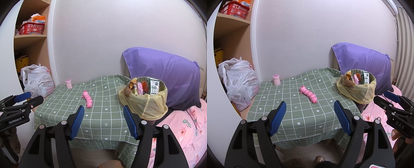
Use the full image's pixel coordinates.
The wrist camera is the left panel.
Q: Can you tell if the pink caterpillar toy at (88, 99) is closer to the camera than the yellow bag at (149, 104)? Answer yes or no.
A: No.
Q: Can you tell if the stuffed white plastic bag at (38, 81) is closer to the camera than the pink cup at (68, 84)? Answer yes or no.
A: Yes.
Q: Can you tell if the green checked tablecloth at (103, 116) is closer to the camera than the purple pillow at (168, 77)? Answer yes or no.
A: Yes.
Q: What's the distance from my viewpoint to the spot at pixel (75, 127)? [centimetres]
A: About 7.4 centimetres.
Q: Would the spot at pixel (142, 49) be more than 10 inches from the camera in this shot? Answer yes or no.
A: Yes.
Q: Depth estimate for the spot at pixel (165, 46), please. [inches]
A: Around 19.4 inches.
